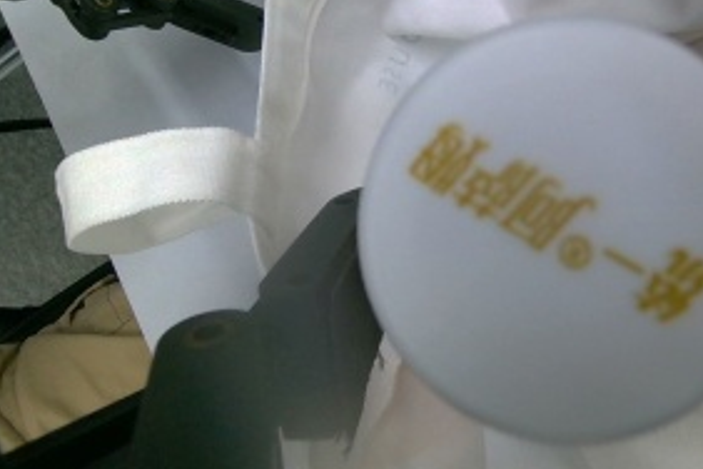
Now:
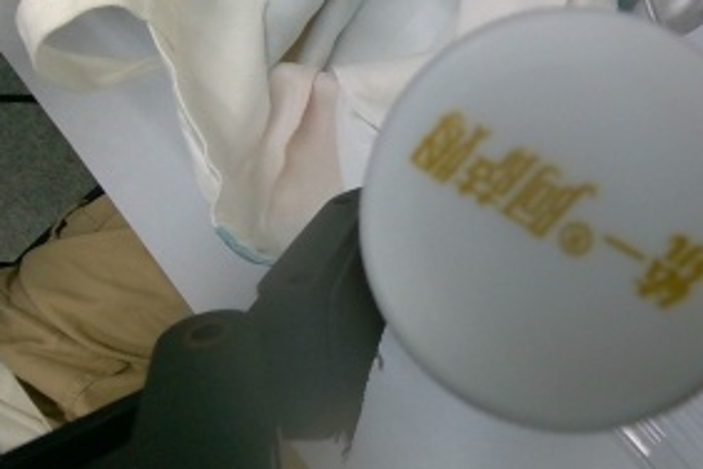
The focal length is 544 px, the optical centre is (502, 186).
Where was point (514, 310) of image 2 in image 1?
moved
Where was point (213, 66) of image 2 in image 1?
hidden
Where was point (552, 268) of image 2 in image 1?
moved
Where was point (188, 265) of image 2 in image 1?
hidden
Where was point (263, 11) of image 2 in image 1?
hidden
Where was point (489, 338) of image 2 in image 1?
moved
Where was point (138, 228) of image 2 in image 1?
hidden
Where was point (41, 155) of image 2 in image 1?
hidden
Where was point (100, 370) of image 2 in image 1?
out of view
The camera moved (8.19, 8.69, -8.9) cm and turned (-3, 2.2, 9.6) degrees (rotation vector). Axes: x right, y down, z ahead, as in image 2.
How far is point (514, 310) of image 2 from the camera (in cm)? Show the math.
In image 1: it moved, so can't triangulate
Depth ≈ 6.9 cm
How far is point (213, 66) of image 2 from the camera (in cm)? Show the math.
In image 1: hidden, so can't triangulate
Depth ≈ 29.8 cm
